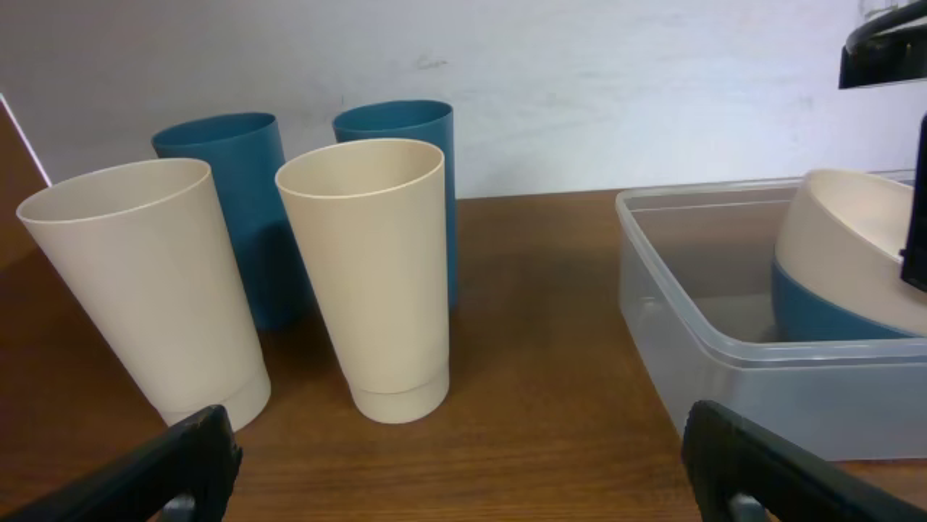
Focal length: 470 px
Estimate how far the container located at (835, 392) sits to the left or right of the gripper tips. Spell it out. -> right: eighteen centimetres
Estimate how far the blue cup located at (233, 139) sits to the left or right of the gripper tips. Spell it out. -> left: sixteen centimetres
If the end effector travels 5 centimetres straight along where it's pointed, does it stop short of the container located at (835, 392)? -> yes
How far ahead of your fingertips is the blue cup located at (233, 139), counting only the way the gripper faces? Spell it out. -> twenty-six centimetres
